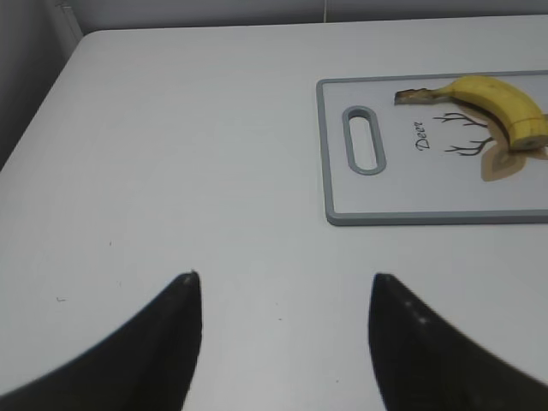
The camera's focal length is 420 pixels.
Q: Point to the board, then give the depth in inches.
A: (323,155), 18.2 inches
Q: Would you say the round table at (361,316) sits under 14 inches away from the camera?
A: No round table in this image
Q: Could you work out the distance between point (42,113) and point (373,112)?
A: 16.6 inches
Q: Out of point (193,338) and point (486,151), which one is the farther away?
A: Point (486,151)
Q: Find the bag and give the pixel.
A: No bag in view
